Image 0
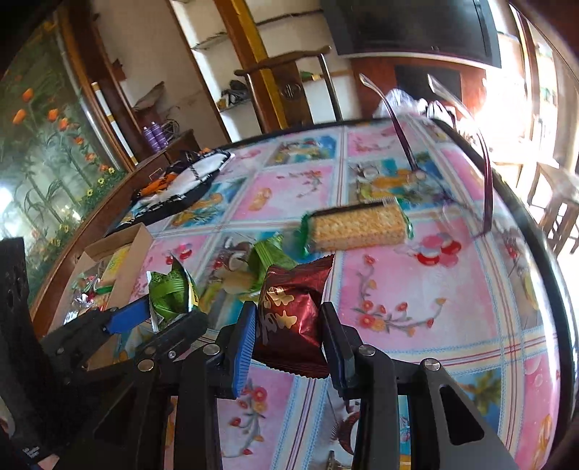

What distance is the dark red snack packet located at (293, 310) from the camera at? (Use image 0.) 10.6 cm
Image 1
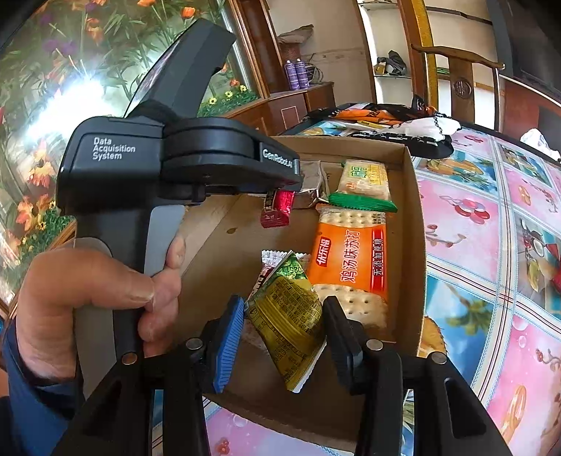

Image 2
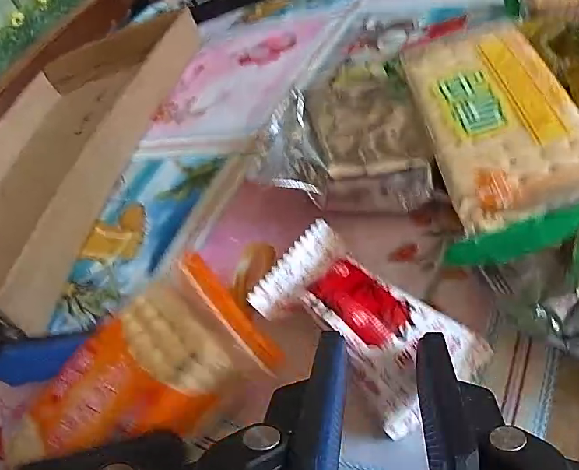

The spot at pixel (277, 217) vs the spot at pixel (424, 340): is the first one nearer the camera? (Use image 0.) no
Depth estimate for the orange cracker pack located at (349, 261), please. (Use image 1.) 14.5 cm
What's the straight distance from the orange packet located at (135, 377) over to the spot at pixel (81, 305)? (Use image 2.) 10.1 cm
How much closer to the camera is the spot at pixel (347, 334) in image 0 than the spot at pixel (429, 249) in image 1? 7.5 cm
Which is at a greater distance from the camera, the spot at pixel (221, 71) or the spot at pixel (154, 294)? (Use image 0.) the spot at pixel (221, 71)
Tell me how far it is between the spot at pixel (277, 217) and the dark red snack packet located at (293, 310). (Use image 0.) 17.4 cm
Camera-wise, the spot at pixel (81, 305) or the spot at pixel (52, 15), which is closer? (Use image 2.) the spot at pixel (81, 305)
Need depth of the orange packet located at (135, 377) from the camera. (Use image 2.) 14.9 cm
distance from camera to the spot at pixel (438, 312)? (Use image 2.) 14.6 cm
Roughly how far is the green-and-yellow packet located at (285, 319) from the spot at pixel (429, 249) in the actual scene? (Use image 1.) 14.2 cm
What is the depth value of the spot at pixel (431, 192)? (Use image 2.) 16.2 cm
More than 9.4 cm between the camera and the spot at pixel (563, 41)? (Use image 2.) yes
